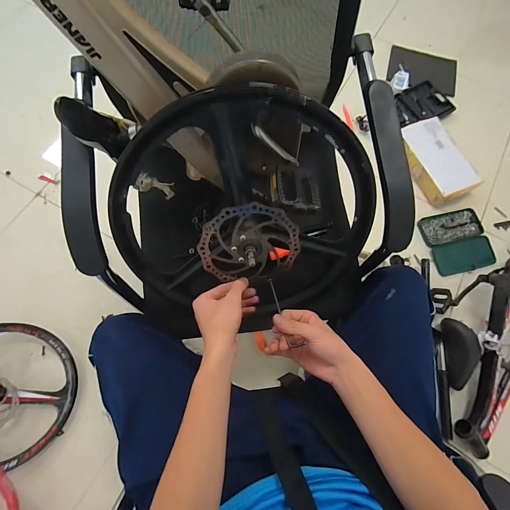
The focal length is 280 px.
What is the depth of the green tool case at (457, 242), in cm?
113.1
